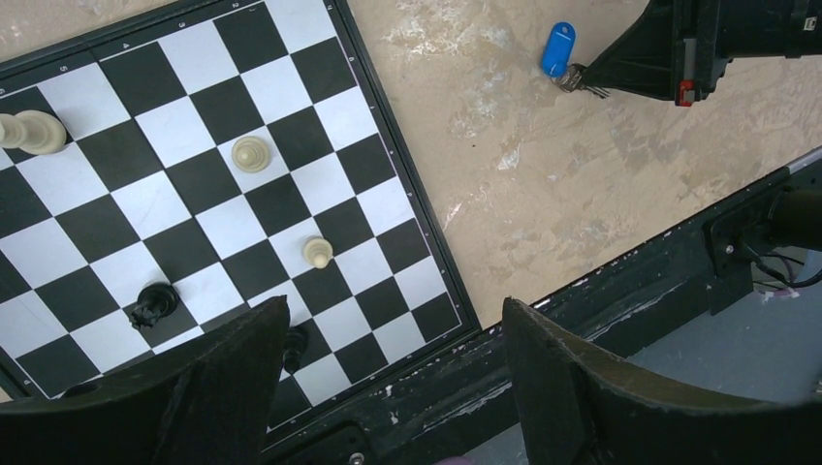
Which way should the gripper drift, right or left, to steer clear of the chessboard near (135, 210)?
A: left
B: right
B

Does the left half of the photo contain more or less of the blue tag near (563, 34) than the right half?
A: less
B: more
A

